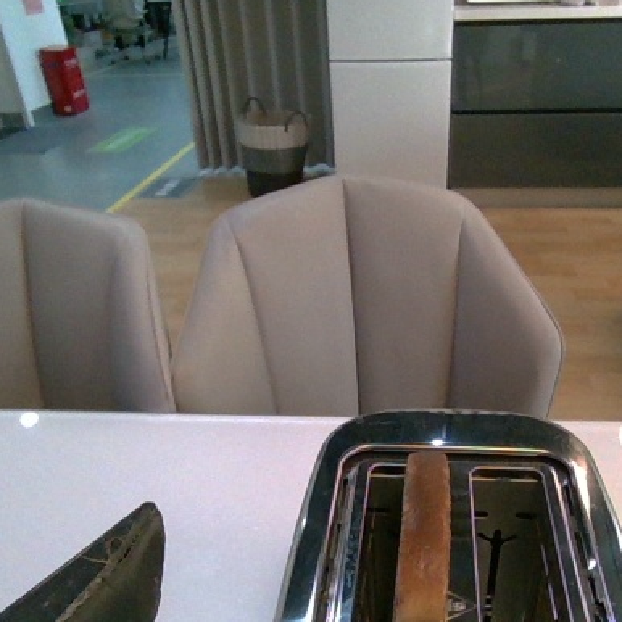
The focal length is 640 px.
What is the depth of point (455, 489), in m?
0.329
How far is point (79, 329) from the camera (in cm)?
81.3
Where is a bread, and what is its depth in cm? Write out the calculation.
Location: (422, 572)
Endpoints: (396, 589), (447, 594)
Apparent size = sqrt((447 - 396)^2 + (594 - 589)^2) = 51 px
Real size ≈ 1.9 cm
Depth = focal length * real size / apparent size = 640 * 1.9 / 51 = 23.8 cm
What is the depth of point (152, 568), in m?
0.095
